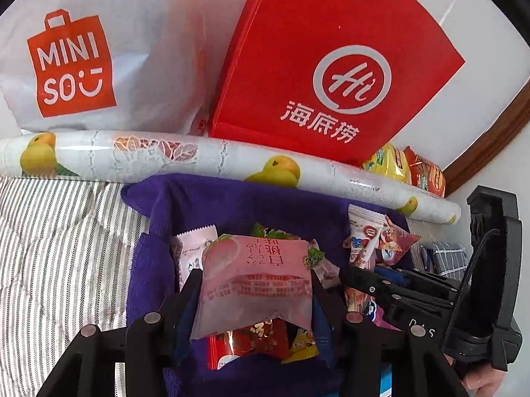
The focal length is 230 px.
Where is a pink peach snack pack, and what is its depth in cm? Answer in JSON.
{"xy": [255, 279], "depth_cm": 9.0}
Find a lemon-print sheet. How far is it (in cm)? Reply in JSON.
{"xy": [114, 156], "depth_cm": 16.5}
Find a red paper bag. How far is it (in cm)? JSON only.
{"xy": [334, 57], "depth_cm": 15.2}
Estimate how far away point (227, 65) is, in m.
0.18
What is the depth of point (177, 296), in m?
0.09
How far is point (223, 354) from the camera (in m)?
0.15
